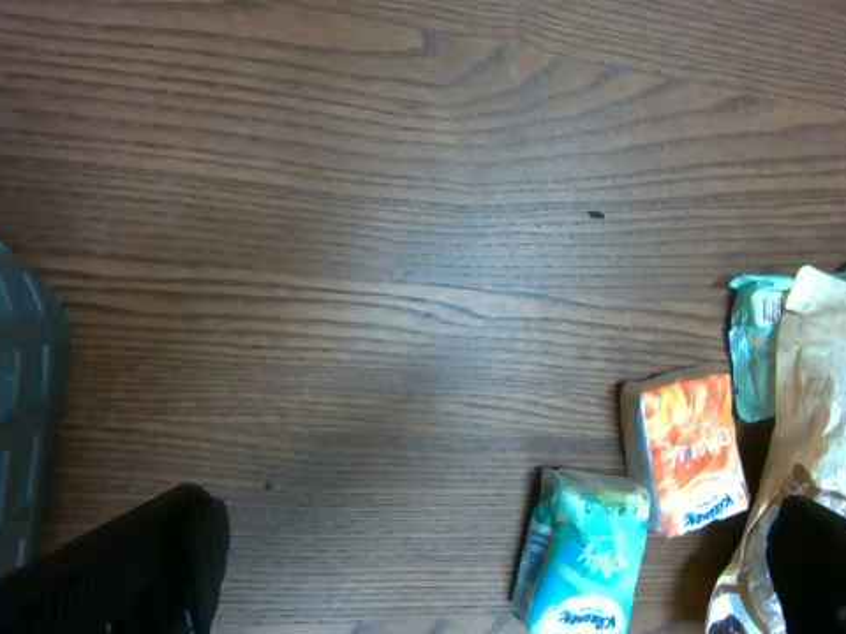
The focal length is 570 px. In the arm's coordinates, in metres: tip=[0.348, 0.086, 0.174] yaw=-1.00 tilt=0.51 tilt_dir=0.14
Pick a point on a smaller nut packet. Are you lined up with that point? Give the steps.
Smaller nut packet: pixel (677, 421)
Going straight down, the gripper lands at: (404, 391)
Offset right in the image ~ 0.130 m
Offset up in the image ~ -0.014 m
Image right, in the arm's axes = (cos(yaw), sin(yaw)) = (cos(-1.00), sin(-1.00)) = (0.540, -0.841)
Image up, in the arm's axes = (-sin(yaw), cos(yaw)) = (0.841, 0.540)
Move = offset right * image right + offset up * image up = 0.130 * (0.540, -0.841) + (-0.014) * (0.841, 0.540) = (0.058, -0.117) m
Target = tip + move = (0.348, 0.086) + (0.058, -0.117) = (0.406, -0.031) m
Length of the move = sqrt(0.058**2 + (-0.117)**2) = 0.131 m
Lined up (within 0.02 m)? 0.131 >= 0.02, so no
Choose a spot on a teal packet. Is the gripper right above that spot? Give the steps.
Teal packet: pixel (587, 534)
Going straight down, the gripper lands at: (404, 391)
Offset right in the image ~ 0.081 m
Offset up in the image ~ -0.063 m
Image right, in the arm's axes = (cos(yaw), sin(yaw)) = (cos(-1.00), sin(-1.00)) = (0.540, -0.841)
Image up, in the arm's axes = (-sin(yaw), cos(yaw)) = (0.841, 0.540)
Move = offset right * image right + offset up * image up = 0.081 * (0.540, -0.841) + (-0.063) * (0.841, 0.540) = (-0.009, -0.102) m
Target = tip + move = (0.348, 0.086) + (-0.009, -0.102) = (0.339, -0.016) m
Length of the move = sqrt((-0.009)**2 + (-0.102)**2) = 0.102 m
Lined up (within 0.02 m)? 0.102 >= 0.02, so no
